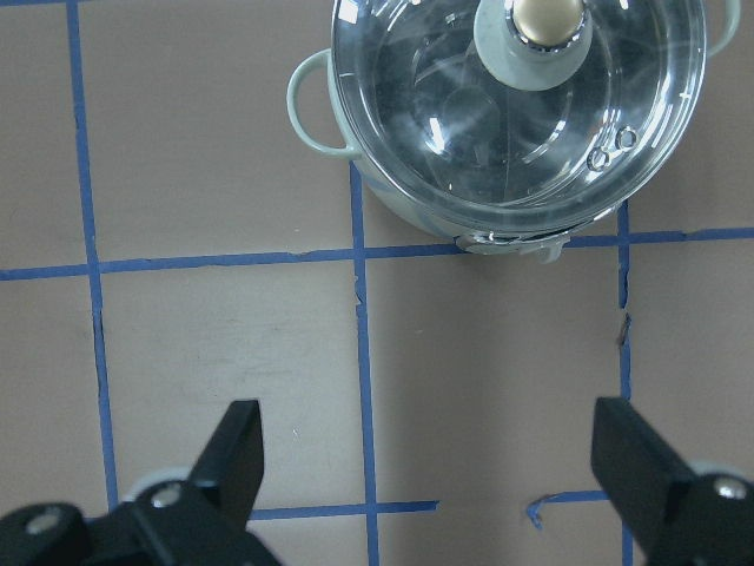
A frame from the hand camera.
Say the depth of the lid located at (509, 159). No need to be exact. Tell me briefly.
That's 43 cm.
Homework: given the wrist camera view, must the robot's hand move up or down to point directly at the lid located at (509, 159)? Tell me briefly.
Should be up.
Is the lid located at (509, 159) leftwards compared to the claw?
No.
